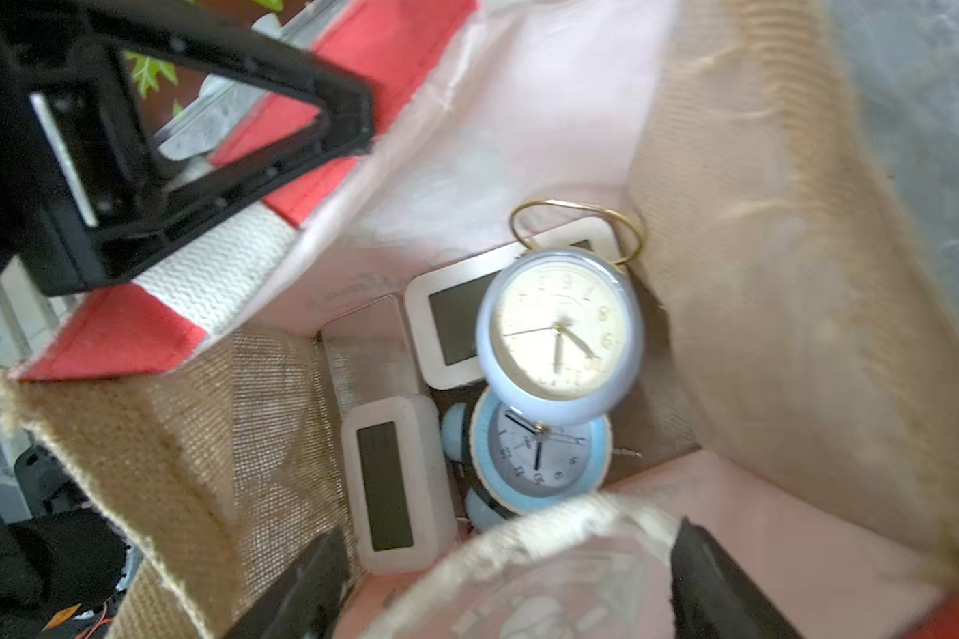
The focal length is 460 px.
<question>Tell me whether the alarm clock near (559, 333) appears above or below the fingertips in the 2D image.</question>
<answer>above</answer>
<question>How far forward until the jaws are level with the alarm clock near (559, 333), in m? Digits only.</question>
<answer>0.135</answer>
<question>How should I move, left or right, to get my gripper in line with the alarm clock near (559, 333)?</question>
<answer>right</answer>
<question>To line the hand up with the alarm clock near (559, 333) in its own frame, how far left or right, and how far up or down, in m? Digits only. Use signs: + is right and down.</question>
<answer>[0.029, 0.029]</answer>
